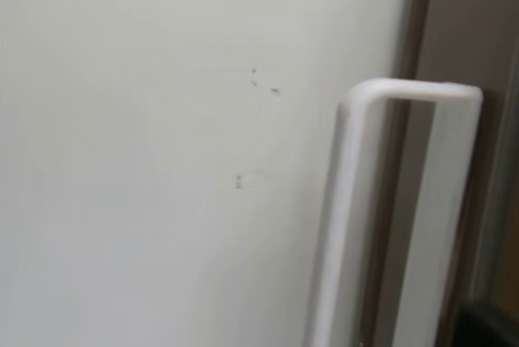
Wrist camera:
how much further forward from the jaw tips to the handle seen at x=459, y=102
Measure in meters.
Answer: 0.068 m
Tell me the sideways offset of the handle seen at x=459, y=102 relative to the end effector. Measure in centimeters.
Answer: 7.5 cm right
